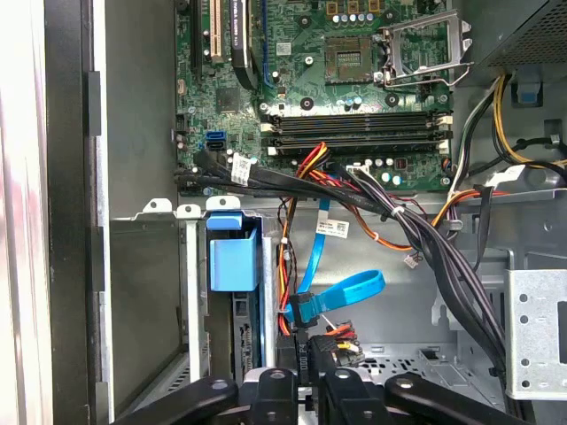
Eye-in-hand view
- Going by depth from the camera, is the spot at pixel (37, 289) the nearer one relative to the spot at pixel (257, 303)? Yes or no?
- No.
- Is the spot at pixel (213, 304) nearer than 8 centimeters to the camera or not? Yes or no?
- No.
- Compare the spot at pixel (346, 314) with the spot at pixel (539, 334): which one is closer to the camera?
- The spot at pixel (539, 334).
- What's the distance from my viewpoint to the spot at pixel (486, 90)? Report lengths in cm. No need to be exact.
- 31 centimeters.
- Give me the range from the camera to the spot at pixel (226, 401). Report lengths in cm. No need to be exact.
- 10 centimeters.
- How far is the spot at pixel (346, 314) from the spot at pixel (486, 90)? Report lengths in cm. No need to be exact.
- 24 centimeters.
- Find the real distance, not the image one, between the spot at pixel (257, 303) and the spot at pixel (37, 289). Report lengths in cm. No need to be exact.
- 29 centimeters.
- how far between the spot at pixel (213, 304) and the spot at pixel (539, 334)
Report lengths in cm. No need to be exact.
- 16 centimeters.
